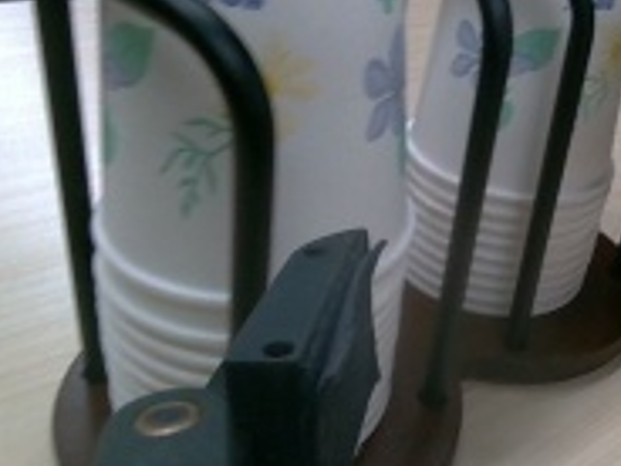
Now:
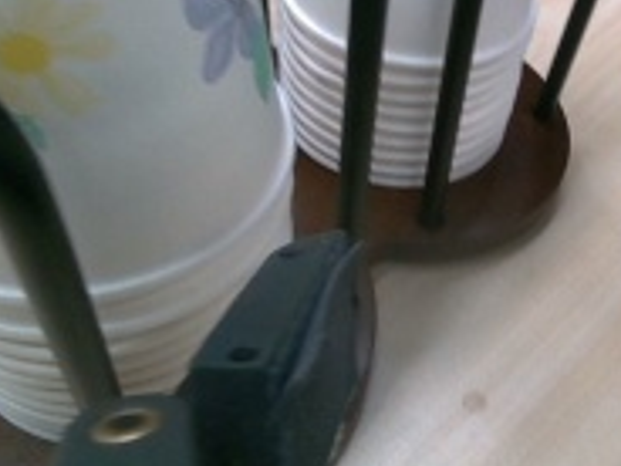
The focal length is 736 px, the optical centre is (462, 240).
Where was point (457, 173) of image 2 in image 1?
[540, 308]
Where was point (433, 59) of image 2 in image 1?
[526, 194]
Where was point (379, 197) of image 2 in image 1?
[471, 322]
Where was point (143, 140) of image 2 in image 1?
[319, 171]
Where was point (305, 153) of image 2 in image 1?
[414, 284]
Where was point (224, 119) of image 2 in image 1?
[374, 174]
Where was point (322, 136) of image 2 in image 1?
[429, 267]
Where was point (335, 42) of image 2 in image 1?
[449, 178]
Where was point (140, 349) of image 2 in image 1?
hidden
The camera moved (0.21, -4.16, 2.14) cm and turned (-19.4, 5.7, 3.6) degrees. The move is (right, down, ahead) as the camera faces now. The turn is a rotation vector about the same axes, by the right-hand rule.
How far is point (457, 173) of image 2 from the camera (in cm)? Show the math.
In image 1: (540, 308)
Lens distortion: small
With the camera's turn undone = (540, 308) rotated by (19.4, -5.7, -3.6) degrees = (463, 52)
Shift in y = 52 − 173 = -121 px
Pixels from centre = 52 − 240 = -188 px
Depth = (focal length × move down − pixels from centre × move ahead) ÷ shift = (736 × (-4.16) − (-188) × 2.14) ÷ (-121) = (-3061.76 − (-402.32)) ÷ (-121) = -2659.44 ÷ (-121) = 22.0 cm
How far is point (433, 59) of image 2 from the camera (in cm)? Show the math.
In image 1: (526, 194)
Lens distortion: small
With the camera's turn undone = (526, 194) rotated by (19.4, -5.7, -3.6) degrees = (443, -73)
Shift in y = -73 − 59 = -132 px
Pixels from centre = -73 − 240 = -313 px
Depth = (focal length × move down − pixels from centre × move ahead) ÷ shift = (736 × (-4.16) − (-313) × 2.14) ÷ (-132) = (-3061.76 − (-669.82)) ÷ (-132) = -2391.94 ÷ (-132) = 18.1 cm
